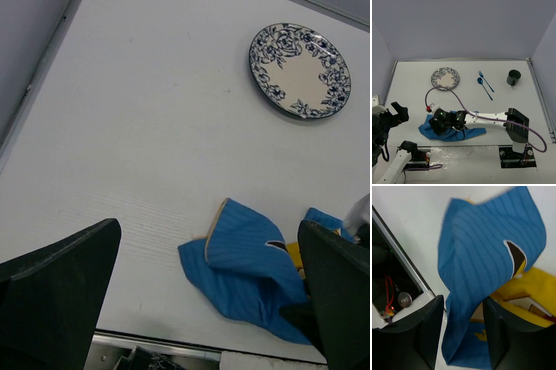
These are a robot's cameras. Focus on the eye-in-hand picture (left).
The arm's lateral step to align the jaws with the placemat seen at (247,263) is 0.039 m to the right.
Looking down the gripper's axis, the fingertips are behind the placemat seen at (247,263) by 0.091 m.
